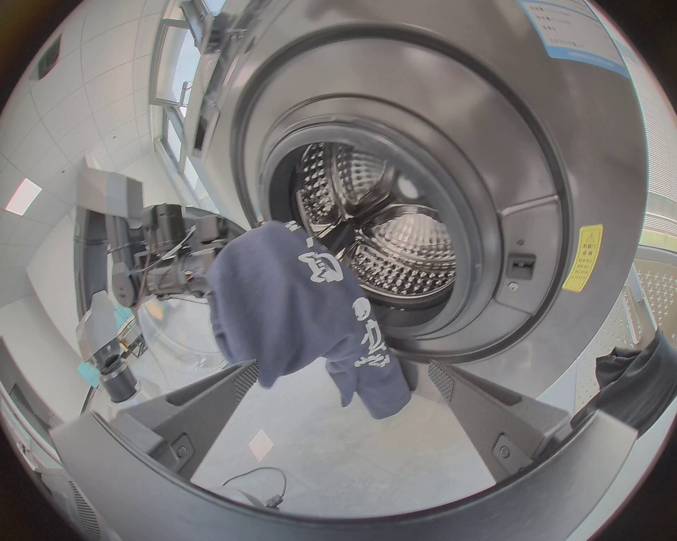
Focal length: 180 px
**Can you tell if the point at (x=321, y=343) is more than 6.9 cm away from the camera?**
yes

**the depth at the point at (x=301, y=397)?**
approx. 56.5 cm

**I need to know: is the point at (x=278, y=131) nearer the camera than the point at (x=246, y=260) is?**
no

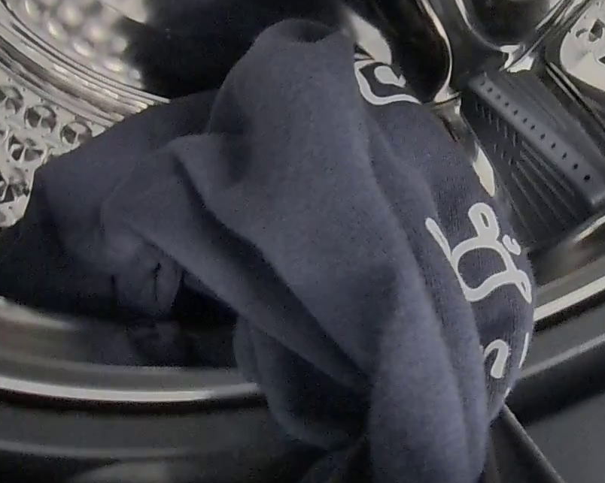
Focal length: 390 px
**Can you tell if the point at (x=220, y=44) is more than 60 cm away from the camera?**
no

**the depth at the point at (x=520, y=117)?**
approx. 20.7 cm

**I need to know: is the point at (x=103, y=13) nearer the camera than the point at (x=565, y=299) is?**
no

